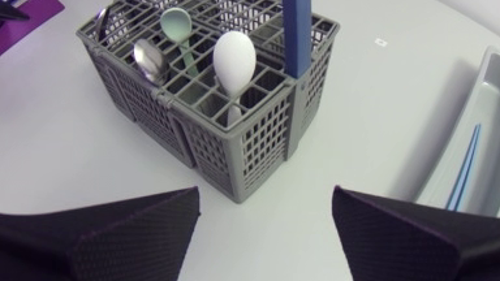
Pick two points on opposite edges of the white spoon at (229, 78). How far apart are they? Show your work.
True size ≈ 2.1 cm
Edges: (218, 78), (250, 78)
Size in the image = 250 - 218 = 32 px
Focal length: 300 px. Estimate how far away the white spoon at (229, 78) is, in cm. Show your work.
Distance = focal length * true size / size in the image = 300 * 2.1 / 32 = 19.7 cm
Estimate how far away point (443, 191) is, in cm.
26.9
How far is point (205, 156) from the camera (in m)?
0.23
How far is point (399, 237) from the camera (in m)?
0.07
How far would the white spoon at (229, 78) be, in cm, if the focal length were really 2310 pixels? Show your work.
Distance = focal length * true size / size in the image = 2310 * 2.1 / 32 = 151.6 cm
